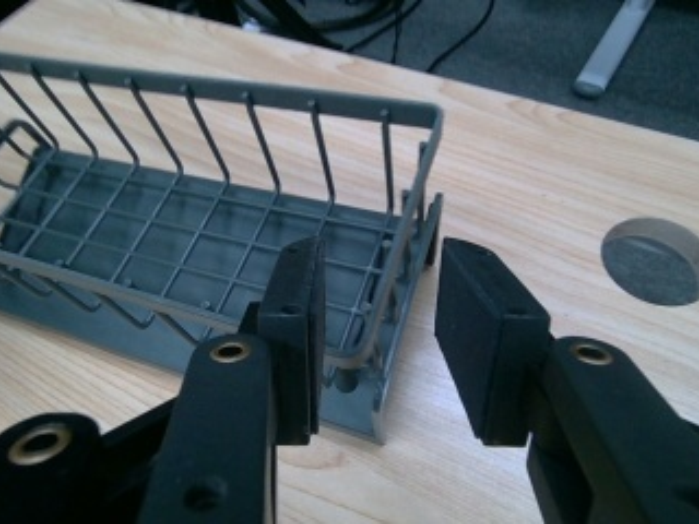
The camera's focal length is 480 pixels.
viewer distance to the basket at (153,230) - 237 mm
